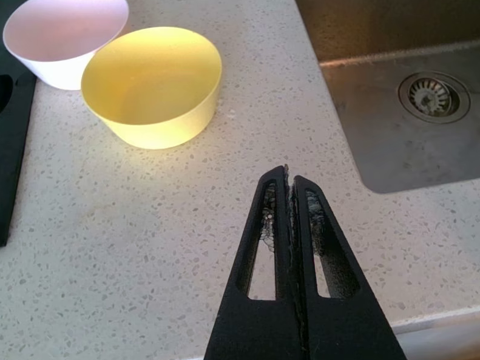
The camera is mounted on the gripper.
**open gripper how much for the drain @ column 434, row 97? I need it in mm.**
About 114 mm

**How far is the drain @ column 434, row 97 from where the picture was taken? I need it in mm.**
About 655 mm

